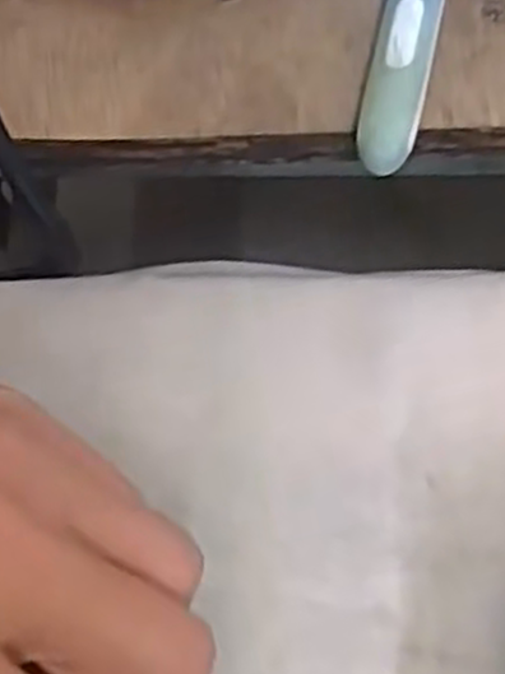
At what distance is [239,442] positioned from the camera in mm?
243

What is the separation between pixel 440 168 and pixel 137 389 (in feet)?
0.395

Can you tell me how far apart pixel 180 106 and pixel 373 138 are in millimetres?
47

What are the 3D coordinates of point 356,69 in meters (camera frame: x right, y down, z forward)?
(0.025, -0.066, 0.244)

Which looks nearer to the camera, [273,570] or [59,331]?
[273,570]

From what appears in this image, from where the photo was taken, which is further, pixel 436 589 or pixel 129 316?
pixel 129 316

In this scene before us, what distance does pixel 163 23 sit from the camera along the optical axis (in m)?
0.250

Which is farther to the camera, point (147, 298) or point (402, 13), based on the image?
point (147, 298)

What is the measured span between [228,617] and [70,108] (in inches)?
4.77

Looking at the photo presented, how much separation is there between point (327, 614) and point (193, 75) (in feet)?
0.419

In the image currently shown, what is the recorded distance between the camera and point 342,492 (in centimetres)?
23.9

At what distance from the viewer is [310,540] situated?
236 millimetres

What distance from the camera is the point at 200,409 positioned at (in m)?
0.245

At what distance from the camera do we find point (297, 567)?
0.234m

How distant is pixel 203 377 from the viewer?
24.9cm

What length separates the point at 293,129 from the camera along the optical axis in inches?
9.47

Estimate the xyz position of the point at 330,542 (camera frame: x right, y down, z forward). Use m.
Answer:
(0.018, 0.045, 0.235)

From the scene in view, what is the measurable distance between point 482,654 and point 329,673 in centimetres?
3.3

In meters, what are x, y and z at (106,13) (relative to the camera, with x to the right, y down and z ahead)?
(-0.037, -0.081, 0.250)

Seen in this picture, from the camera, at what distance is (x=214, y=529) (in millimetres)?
238

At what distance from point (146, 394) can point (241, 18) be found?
0.096m
